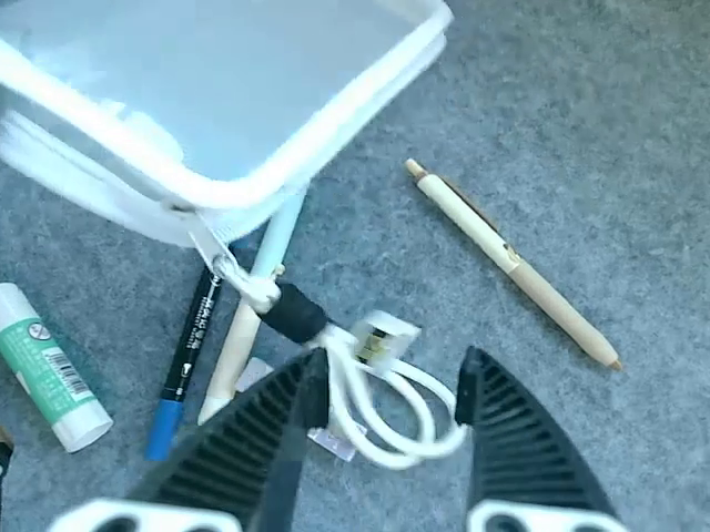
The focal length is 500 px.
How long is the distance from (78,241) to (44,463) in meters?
0.102

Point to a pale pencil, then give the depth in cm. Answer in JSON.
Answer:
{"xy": [234, 359], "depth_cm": 22.5}

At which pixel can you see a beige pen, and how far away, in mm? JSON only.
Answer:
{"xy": [510, 261], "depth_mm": 243}

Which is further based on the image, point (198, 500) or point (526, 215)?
point (526, 215)

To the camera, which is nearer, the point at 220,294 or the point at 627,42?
the point at 220,294

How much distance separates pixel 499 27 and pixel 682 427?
236mm

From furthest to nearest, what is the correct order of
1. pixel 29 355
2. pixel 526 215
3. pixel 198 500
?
pixel 526 215
pixel 29 355
pixel 198 500

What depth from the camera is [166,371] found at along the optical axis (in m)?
0.231

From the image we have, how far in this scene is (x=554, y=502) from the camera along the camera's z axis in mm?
78

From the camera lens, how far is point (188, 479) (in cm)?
8.3

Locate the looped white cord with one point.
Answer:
(366,438)

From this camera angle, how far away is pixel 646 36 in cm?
30.3

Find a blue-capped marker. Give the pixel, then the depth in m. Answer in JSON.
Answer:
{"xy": [183, 359], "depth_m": 0.224}

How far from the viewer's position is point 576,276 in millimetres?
253

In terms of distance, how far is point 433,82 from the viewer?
280 mm

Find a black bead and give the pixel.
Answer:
(294,314)

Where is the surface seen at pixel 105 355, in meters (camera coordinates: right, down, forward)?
(-0.121, 0.041, 0.232)

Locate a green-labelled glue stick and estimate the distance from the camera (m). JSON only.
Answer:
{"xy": [44, 371], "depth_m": 0.211}

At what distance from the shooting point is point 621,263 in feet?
0.842

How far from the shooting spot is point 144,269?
0.243 m

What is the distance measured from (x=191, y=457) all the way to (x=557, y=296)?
19.7 centimetres

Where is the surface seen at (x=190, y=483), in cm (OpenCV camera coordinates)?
(-2.9, 3.5, 8.2)

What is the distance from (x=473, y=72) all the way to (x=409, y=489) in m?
0.221
